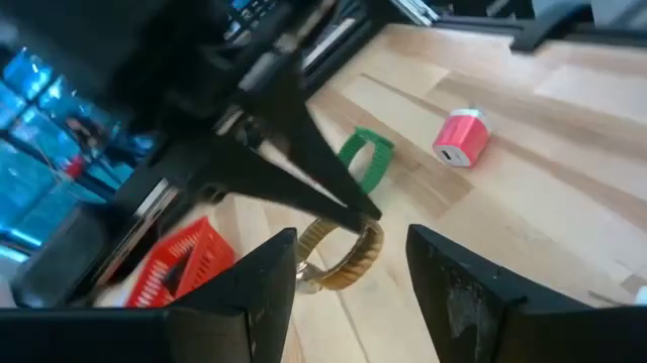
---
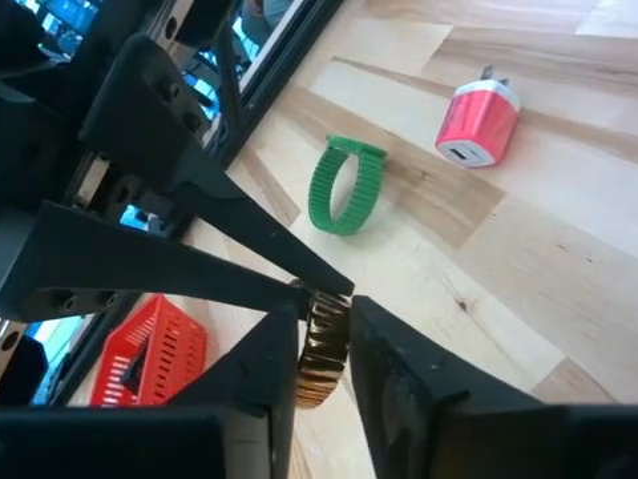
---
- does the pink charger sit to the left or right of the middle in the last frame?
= right
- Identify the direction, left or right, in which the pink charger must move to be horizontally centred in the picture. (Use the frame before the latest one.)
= left
